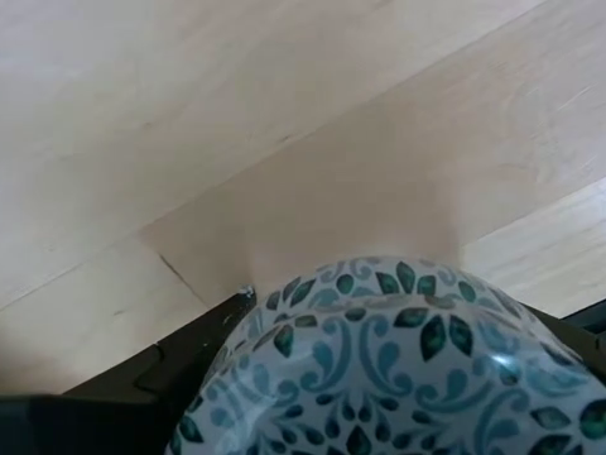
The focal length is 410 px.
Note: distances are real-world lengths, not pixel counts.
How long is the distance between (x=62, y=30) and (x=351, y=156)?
5.8 cm

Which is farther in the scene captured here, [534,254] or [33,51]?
[534,254]

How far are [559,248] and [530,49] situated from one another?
0.179 ft

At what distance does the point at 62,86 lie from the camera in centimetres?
7.7

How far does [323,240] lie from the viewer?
99mm

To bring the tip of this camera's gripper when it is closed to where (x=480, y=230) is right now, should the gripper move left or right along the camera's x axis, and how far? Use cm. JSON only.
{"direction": "right", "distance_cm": 3.1}

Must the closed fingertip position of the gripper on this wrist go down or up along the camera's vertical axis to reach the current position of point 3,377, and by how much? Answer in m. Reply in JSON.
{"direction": "down", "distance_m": 0.018}

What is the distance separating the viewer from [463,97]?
0.277ft

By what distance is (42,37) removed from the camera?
2.87 inches

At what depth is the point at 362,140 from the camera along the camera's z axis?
0.087 metres

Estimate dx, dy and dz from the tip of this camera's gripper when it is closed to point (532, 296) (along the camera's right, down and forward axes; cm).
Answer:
(5.2, 0.0, 0.6)

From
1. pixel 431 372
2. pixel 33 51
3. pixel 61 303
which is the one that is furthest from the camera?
pixel 61 303

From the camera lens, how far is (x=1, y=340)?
10.1cm

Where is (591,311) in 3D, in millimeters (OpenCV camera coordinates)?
(88, 26, 120)

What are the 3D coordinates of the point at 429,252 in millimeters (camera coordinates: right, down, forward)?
(33, 6, 104)

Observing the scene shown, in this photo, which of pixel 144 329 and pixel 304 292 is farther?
pixel 144 329

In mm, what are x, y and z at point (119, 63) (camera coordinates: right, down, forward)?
(-34, -30, 76)

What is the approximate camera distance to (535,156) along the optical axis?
9.3cm

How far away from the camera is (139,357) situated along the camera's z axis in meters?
0.071

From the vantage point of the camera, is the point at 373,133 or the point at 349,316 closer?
the point at 349,316

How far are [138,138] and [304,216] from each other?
3.9 cm

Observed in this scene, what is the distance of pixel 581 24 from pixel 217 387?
95 millimetres

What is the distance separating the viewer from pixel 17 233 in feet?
0.298

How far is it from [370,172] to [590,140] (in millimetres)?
52

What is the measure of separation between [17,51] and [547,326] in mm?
109

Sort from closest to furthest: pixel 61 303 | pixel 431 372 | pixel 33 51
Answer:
pixel 431 372 → pixel 33 51 → pixel 61 303

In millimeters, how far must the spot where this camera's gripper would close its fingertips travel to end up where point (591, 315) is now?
75
